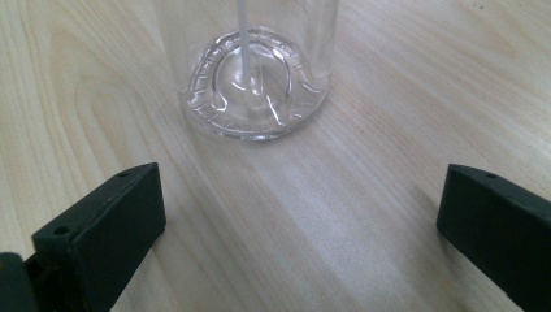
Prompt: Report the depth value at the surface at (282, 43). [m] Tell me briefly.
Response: Seen from the camera, the surface at (282, 43) lies at a depth of 0.135 m.

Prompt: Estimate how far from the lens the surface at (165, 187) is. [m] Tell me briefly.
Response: From the viewpoint of this photo, the surface at (165, 187) is 0.102 m away.

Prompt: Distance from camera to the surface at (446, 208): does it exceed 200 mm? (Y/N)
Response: N

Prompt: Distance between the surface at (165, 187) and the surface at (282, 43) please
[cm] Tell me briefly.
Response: The real-world distance between the surface at (165, 187) and the surface at (282, 43) is approximately 8.5 cm.

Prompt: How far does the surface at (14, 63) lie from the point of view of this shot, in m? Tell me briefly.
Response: The depth of the surface at (14, 63) is 0.130 m.

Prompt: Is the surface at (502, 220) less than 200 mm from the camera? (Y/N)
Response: Y

